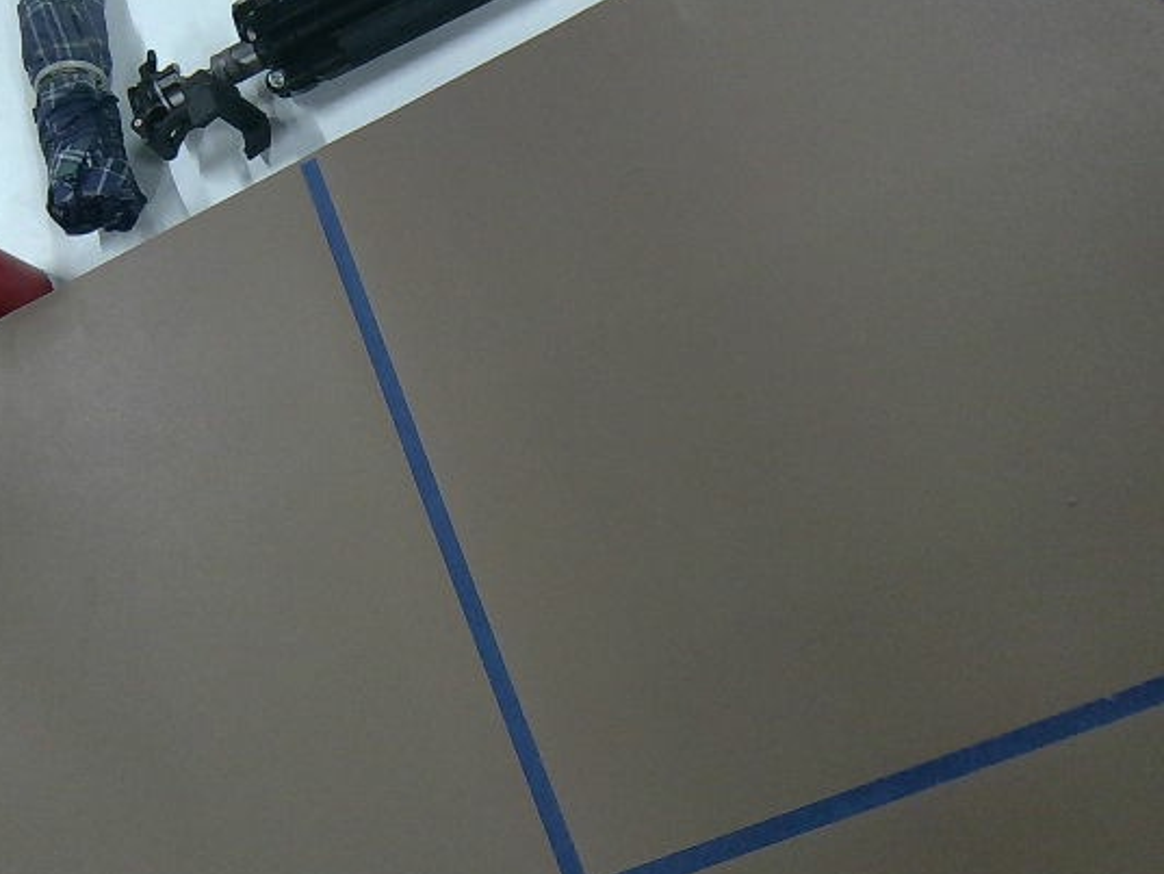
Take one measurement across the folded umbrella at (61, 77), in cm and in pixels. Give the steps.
Physical span ≈ 5.3 cm
Endpoints: (32, 84), (110, 68)
Span in pixels = √((110 - 32)² + (84 - 68)²) = 80 px
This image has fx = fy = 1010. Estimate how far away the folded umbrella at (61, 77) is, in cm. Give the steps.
Depth = focal length × physical span / span in pixels = 1010 × 5.3 / 80 = 66.9 cm
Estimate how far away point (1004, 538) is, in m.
0.43
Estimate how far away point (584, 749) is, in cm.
46.1
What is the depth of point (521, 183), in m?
0.52
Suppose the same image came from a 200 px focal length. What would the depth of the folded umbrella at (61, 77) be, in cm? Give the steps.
Depth = focal length × physical span / span in pixels = 200 × 5.3 / 80 = 13.2 cm
